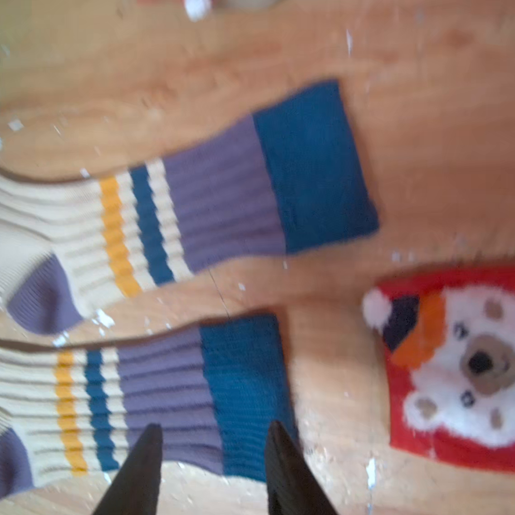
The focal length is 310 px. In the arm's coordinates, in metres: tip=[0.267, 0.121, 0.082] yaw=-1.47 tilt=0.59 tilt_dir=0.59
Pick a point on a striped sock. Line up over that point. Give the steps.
Striped sock: at (31, 418)
Spot straight below the gripper: (255, 378)
Gap right in the image ≈ -0.153 m
Gap up in the image ≈ -0.041 m
Image right, in the arm's axes = (cos(yaw), sin(yaw)) = (cos(-1.47), sin(-1.47)) = (0.101, -0.995)
Image up, in the arm's axes = (-sin(yaw), cos(yaw)) = (0.995, 0.101)
Move = gap right × image right + gap up × image up = -0.153 × (0.101, -0.995) + (-0.041) × (0.995, 0.101) = (-0.056, 0.148) m
Goal = tip + move = (0.267, 0.121) + (-0.056, 0.148) = (0.211, 0.269) m
Length of the move = √((-0.056)² + 0.148²) = 0.158 m
Lined up to begin with (within 0.02 m)? 0.158 ≥ 0.02, so no
